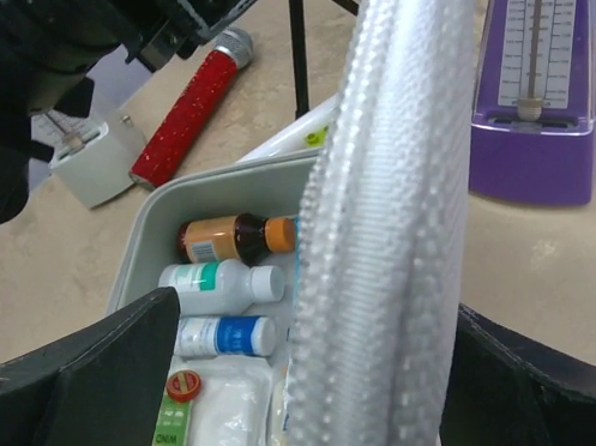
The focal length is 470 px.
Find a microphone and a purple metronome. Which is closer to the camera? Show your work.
Microphone: at (163, 154), depth ≈ 51.5 cm
Purple metronome: at (545, 104), depth ≈ 30.3 cm
Depths: 30.3 < 51.5
Answer: purple metronome
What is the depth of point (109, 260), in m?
0.505
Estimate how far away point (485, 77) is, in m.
0.315
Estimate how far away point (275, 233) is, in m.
0.390
